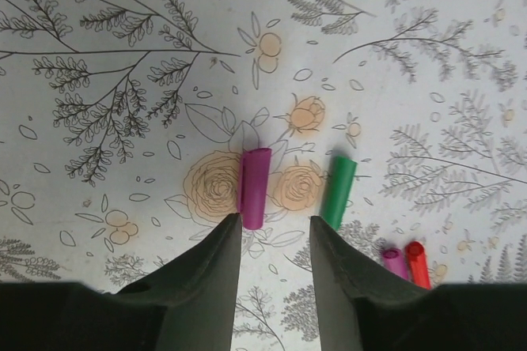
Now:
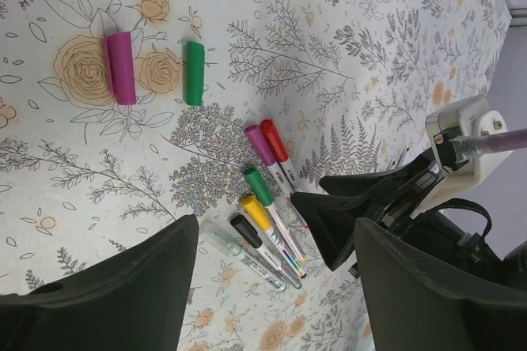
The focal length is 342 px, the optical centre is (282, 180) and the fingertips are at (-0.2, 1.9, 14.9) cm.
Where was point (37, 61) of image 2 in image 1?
[168, 178]
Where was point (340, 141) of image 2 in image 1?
[512, 265]
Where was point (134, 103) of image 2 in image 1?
[260, 225]
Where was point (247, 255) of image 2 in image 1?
out of view
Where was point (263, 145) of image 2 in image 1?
[404, 268]
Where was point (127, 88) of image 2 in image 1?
[256, 209]
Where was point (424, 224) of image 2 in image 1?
out of view
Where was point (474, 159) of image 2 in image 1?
out of view
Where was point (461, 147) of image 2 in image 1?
out of view
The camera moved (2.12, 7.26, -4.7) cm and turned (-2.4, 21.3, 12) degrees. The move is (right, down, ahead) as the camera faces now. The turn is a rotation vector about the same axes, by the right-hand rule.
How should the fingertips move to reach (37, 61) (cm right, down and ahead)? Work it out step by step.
In image 1: (168, 178)
Lens distortion: small
Without the rotation = (168, 178) rotated by (2.4, -21.3, -12) degrees = (0, 206)
Shift in y = 206 - 61 = 145 px
Pixels from centre = 206 - 180 = 26 px
Depth = (focal length * move down - pixels from centre * move ahead) / shift = (342 * 7.26 - 26 * (-4.7)) / 145 = (2482.92 - (-122.2)) / 145 = 2605.12 / 145 = 18.0 cm
Right of the camera ≈ -13.2 cm
Down from the camera ≈ -6.3 cm
From the fingertips = (right, down, depth) - fingertips = (-13.2, -6.3, 18.0) - (-0.2, 1.9, 14.9) = (-13.0, -8.2, 3.1) cm
If I closed now, would that point be between the fingertips? no
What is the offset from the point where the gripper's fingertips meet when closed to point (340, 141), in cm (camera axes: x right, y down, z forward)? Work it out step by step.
In image 1: (512, 265)
Lens distortion: small
Without the rotation = (512, 265) rotated by (2.4, -21.3, -12) degrees = (367, 208)
Shift in y = 208 - 141 = 67 px
Pixels from centre = 208 - 180 = 28 px
Depth = (focal length * move down - pixels from centre * move ahead) / shift = (342 * 7.26 - 28 * (-4.7)) / 67 = (2482.92 - (-131.6)) / 67 = 2614.52 / 67 = 39.0 cm
Right of the camera = (x - centre x) * depth / focal length = (340 - 282) * 39.0 / 342 = 6.6 cm
Down from the camera = (y - centre y) * depth / focal length = (141 - 180) * 39.0 / 342 = -4.4 cm
From the fingertips = (right, down, depth) - fingertips = (6.6, -4.4, 39.0) - (-0.2, 1.9, 14.9) = (6.8, -6.3, 24.1) cm
If I closed now, would that point be between the fingertips? no
